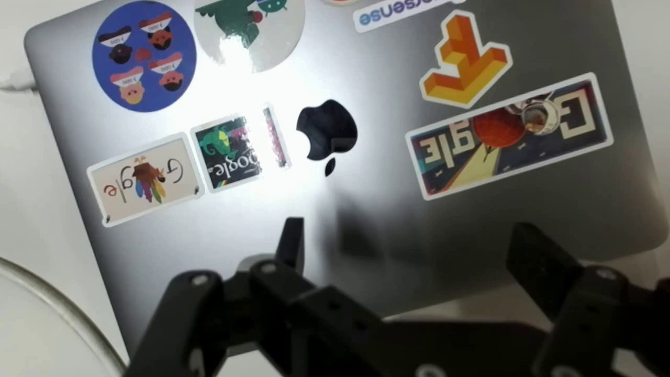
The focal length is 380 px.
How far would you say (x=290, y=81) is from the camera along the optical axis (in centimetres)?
22.4

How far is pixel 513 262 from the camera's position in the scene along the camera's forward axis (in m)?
0.157

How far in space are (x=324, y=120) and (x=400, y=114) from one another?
0.045 metres

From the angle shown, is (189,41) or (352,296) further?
(352,296)

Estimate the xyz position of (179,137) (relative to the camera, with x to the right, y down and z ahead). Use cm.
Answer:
(-9.7, -3.3, 23.5)

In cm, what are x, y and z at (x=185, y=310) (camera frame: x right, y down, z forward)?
(-3.7, 2.9, 9.4)

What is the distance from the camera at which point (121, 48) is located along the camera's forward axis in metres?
0.228

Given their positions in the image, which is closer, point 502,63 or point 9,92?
point 502,63

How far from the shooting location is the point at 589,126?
0.714ft

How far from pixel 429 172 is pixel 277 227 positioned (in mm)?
100

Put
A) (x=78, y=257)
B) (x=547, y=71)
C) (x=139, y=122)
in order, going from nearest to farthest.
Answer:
1. (x=547, y=71)
2. (x=139, y=122)
3. (x=78, y=257)

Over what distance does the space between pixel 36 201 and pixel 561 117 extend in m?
0.335

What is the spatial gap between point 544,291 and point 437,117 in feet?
0.388

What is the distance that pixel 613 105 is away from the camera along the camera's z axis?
8.48 inches

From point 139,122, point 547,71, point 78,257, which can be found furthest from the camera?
point 78,257

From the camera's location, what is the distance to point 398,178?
23.1 cm

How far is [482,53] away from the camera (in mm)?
214

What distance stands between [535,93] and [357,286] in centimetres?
15.6

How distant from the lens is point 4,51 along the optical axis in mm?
240

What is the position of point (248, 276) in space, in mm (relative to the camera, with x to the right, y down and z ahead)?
(-26, 25, 113)

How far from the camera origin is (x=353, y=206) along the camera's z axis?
23.7 centimetres

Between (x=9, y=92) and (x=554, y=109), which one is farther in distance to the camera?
(x=9, y=92)

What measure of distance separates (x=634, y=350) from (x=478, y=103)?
142 mm
